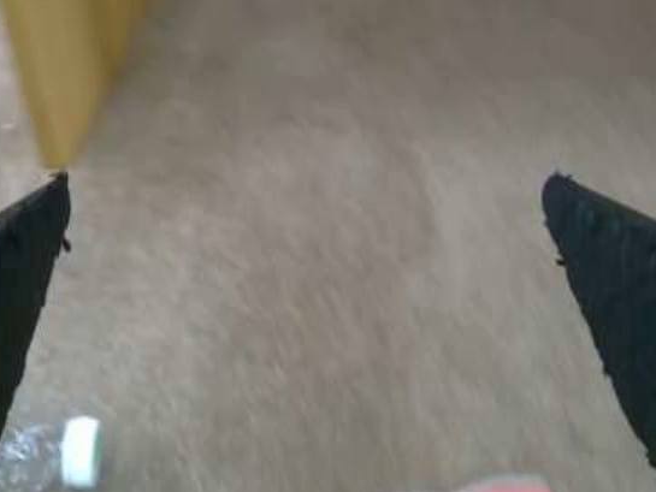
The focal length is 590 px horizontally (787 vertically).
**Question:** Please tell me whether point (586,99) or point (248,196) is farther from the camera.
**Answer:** Seen from the camera, of point (586,99) and point (248,196) the further one is point (586,99).

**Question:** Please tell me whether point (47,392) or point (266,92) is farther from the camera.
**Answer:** Seen from the camera, of point (47,392) and point (266,92) the further one is point (266,92).

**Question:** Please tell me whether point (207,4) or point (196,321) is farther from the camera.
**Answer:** Seen from the camera, of point (207,4) and point (196,321) the further one is point (207,4).

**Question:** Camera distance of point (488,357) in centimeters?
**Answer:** Point (488,357) appears at a camera distance of 43.1 centimeters.

